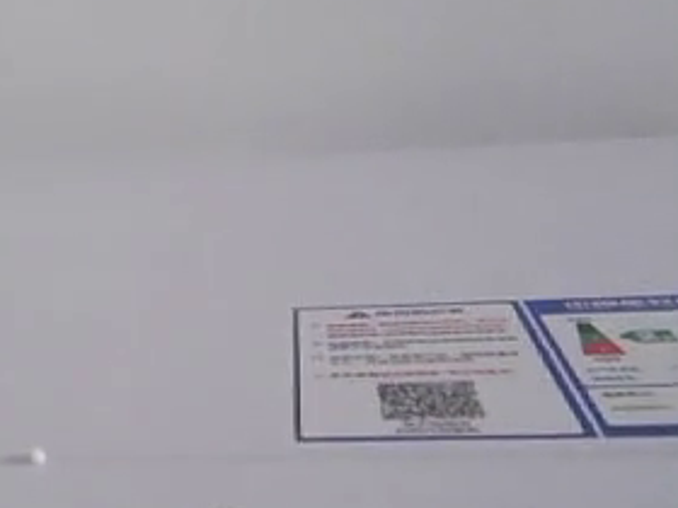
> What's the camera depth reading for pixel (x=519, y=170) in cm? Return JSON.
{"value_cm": 35.9}
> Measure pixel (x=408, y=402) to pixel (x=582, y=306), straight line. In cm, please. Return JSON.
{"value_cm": 5.9}
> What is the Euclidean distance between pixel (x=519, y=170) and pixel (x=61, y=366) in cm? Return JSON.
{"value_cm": 18.3}
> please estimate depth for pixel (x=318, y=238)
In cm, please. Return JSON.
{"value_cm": 29.4}
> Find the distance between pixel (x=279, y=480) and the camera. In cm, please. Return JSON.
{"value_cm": 17.1}
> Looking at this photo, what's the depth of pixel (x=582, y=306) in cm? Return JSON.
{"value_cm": 24.2}
